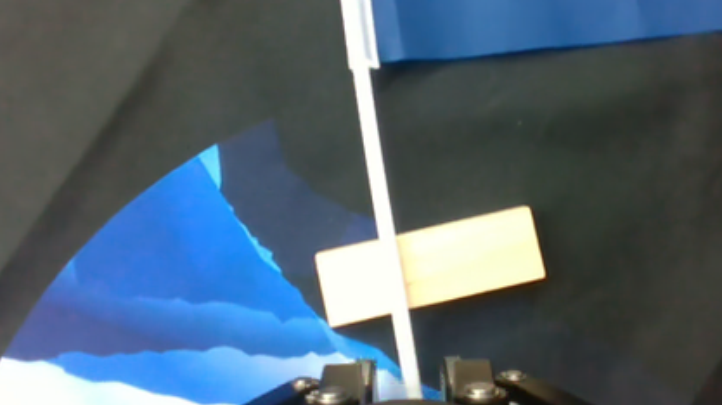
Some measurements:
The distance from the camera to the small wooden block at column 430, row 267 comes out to 0.263 metres.
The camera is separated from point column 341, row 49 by 0.275 metres.
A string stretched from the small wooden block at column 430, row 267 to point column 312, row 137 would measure 0.061 metres.
